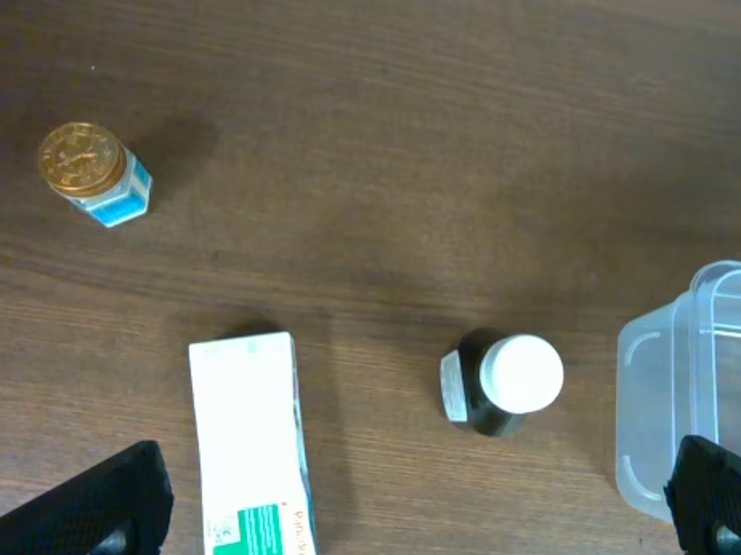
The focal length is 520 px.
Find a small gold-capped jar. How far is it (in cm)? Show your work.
Position in the image: (93, 170)
Opposite edges: (71, 199), (124, 146)
Apparent size = √((124 − 71)² + (199 − 146)²) = 75 px
Real size ≈ 3.8 cm
Distance = focal length × real size / apparent size = 520 × 3.8 / 75 = 26.3 cm
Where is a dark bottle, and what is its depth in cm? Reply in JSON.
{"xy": [499, 369], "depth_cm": 20.1}
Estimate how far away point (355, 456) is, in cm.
29.1
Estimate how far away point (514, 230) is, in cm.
34.0
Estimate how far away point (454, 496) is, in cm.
29.3
